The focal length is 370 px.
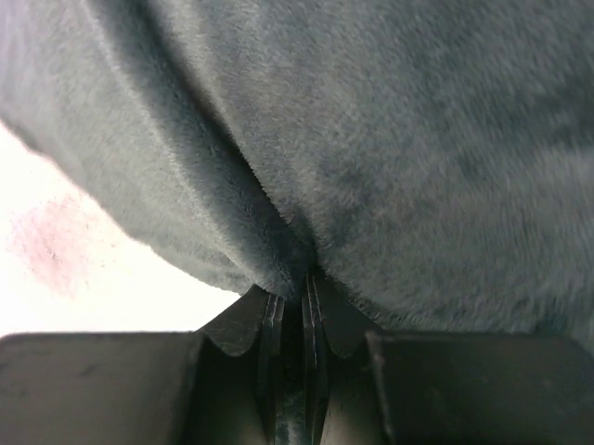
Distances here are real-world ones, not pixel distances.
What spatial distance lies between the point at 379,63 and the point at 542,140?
4.9 cm

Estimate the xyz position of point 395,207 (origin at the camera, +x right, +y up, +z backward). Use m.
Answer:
(0.030, 0.004, -0.110)

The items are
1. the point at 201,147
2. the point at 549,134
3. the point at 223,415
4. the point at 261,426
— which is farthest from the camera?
the point at 201,147

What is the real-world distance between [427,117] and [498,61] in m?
0.02

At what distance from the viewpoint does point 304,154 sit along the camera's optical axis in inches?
4.68

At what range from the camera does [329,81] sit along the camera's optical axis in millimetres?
109

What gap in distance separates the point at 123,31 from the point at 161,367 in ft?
0.49

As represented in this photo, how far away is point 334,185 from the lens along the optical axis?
0.379 ft

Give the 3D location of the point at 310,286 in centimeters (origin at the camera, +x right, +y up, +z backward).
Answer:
(0.5, -2.0, -11.3)

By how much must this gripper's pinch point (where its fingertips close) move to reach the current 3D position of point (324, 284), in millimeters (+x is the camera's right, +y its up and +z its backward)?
(12, -1, 35)

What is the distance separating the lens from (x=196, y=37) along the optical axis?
13.0 centimetres

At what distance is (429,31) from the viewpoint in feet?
0.32

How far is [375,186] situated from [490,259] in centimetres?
4.0

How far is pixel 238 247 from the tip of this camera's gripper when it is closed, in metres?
0.03

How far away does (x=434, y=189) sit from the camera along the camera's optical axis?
0.11 metres

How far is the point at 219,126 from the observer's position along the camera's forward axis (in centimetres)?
13.6

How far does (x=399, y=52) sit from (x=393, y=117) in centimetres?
1.8

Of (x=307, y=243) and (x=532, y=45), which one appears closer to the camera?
(x=532, y=45)

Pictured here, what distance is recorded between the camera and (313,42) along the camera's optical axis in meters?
0.11

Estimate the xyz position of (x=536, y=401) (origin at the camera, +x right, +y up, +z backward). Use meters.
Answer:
(0.020, -0.015, -0.030)

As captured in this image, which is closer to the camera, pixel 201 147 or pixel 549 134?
pixel 549 134

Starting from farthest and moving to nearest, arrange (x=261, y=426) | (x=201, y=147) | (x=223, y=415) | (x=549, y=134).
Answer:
1. (x=201, y=147)
2. (x=549, y=134)
3. (x=261, y=426)
4. (x=223, y=415)

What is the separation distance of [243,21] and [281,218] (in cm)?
6.7

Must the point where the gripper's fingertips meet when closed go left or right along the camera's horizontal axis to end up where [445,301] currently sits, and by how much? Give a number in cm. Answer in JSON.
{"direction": "right", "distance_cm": 5.2}

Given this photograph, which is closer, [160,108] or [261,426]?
[261,426]

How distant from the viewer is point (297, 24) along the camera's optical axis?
111 mm
